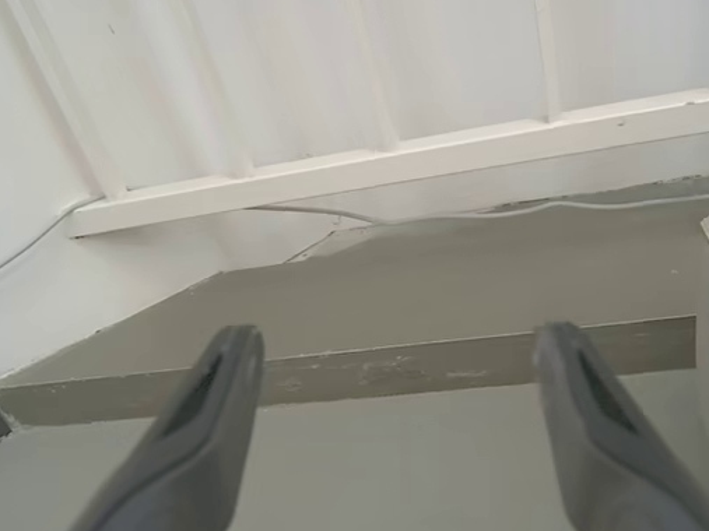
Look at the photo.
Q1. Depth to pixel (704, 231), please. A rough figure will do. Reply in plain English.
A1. Pixel (704, 231) has a depth from the camera of 836 mm.

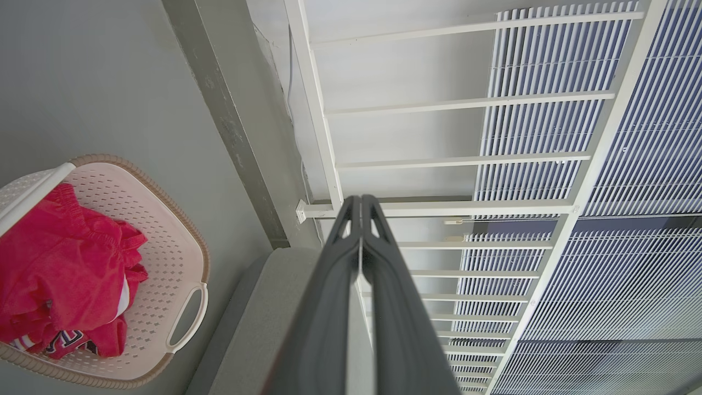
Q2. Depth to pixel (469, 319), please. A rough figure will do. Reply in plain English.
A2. Pixel (469, 319) has a depth from the camera of 1332 mm.

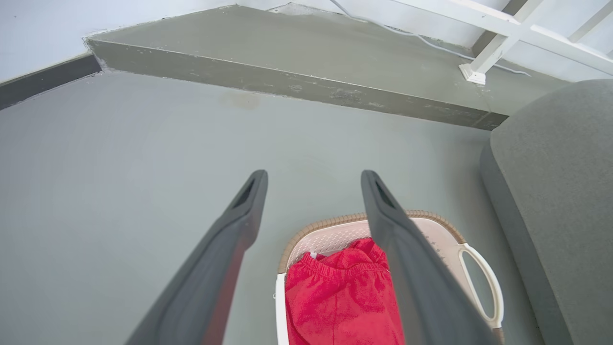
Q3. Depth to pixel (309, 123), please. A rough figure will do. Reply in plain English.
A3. Pixel (309, 123) has a depth from the camera of 584 mm.

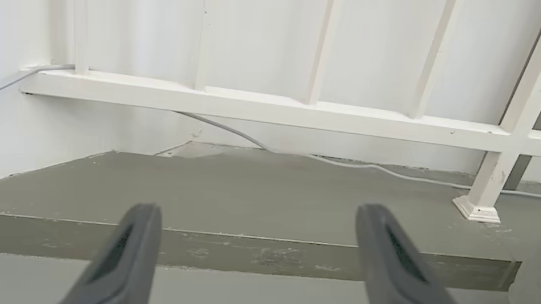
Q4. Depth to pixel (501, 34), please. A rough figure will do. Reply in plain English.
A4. Pixel (501, 34) has a depth from the camera of 985 mm.

